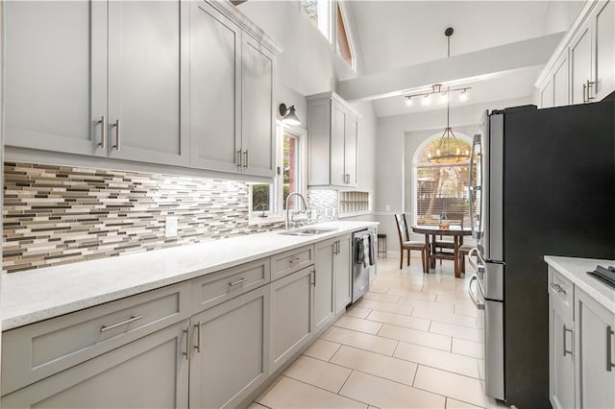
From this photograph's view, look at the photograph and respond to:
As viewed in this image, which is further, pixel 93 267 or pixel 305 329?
pixel 305 329

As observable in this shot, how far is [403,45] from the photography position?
209 inches

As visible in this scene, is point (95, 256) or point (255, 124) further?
point (255, 124)

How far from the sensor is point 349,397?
1915 millimetres

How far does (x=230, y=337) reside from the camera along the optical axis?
160 cm

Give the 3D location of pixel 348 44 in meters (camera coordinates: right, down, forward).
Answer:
(0.73, -2.87, 5.29)

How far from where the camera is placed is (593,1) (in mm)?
1967

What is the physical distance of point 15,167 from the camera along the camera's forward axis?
131 cm

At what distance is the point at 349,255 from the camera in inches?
129

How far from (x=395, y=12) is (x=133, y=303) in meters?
5.68

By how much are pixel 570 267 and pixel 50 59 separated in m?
2.51

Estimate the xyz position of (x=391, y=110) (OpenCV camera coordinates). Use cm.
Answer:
(186, -208, 655)

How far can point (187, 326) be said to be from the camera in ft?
4.38

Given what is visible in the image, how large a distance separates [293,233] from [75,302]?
2.04 metres

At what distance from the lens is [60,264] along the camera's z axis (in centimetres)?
142

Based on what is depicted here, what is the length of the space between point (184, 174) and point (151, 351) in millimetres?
948

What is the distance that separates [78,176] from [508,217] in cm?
246

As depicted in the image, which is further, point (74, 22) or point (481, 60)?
point (481, 60)

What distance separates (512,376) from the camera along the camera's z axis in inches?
72.6

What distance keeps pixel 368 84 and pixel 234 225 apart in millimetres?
3298

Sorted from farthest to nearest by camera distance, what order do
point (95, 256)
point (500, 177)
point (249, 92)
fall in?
point (249, 92) → point (500, 177) → point (95, 256)

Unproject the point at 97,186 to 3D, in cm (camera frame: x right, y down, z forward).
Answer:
(-112, -10, 158)

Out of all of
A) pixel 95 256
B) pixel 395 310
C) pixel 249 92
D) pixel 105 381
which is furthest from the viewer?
pixel 395 310
